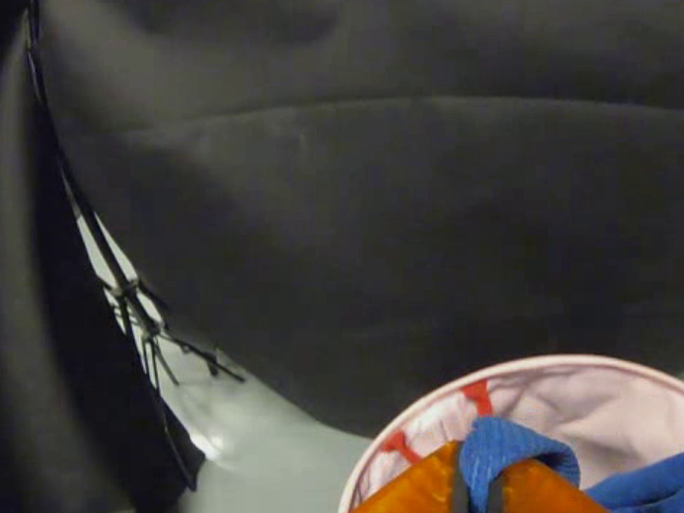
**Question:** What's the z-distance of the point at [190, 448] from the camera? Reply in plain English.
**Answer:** The camera is 81.9 centimeters from the point at [190, 448].

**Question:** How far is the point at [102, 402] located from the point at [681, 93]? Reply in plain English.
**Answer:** Just about 89.4 centimeters.

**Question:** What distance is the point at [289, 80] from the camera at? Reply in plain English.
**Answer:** Approximately 47.4 centimeters.

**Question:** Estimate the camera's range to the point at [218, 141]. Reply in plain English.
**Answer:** The point at [218, 141] sits about 52.4 centimeters away.

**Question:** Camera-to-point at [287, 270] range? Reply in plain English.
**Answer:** It's about 62.3 centimeters away.

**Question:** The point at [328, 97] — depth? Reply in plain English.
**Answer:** About 48.0 centimeters.

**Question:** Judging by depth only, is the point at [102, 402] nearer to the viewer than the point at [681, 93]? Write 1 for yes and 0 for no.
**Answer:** 0

